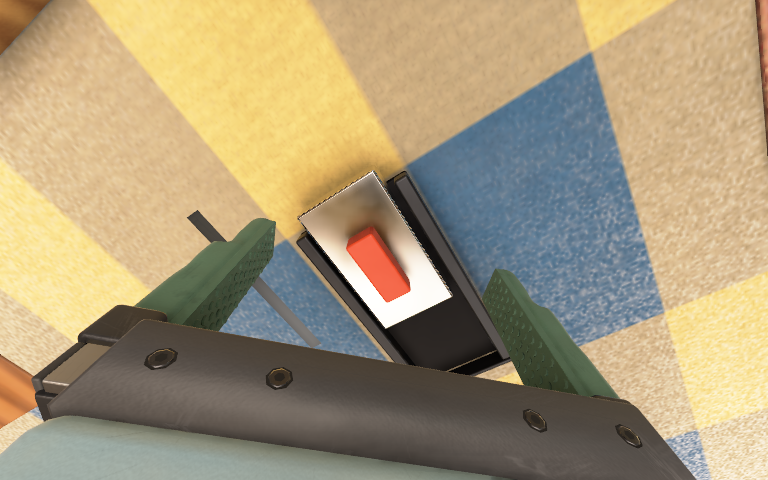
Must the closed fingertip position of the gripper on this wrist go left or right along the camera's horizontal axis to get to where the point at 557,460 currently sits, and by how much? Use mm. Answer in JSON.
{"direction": "right", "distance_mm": 30}

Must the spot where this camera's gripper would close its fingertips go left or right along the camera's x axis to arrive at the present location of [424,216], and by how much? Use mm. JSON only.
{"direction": "right", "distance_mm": 26}

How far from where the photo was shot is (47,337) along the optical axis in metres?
0.26

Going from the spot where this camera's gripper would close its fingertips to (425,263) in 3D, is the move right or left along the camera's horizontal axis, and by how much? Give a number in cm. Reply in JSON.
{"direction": "right", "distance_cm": 2.8}

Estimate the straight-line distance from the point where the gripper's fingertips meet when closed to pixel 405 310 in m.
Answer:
0.08

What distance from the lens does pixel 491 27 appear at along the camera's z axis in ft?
0.55

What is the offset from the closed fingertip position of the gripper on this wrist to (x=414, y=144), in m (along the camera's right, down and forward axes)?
(0.019, -0.073, 0.041)

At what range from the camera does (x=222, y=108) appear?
0.18 m

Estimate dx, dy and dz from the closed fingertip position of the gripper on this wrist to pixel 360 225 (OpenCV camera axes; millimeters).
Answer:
(-16, -21, 43)

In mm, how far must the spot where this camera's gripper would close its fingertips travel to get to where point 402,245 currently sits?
51

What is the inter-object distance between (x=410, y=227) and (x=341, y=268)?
56 mm

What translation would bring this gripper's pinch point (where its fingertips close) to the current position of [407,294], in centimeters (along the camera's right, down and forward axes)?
(1.7, 2.9, 6.6)

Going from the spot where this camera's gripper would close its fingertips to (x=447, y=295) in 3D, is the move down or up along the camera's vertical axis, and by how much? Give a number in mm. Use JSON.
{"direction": "down", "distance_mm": 29}

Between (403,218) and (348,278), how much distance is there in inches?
2.32

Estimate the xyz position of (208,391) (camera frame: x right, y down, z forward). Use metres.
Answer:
(-0.029, 0.025, 0.050)

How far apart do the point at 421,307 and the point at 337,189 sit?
106 millimetres

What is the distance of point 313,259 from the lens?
0.698 ft

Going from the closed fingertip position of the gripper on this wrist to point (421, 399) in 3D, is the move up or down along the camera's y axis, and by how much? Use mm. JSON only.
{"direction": "down", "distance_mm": 20}

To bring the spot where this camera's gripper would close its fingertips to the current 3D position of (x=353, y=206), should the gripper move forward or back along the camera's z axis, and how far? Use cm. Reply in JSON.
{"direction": "forward", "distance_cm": 3.7}

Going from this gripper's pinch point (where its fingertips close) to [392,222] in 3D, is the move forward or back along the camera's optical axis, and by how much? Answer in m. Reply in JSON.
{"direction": "forward", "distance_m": 0.042}
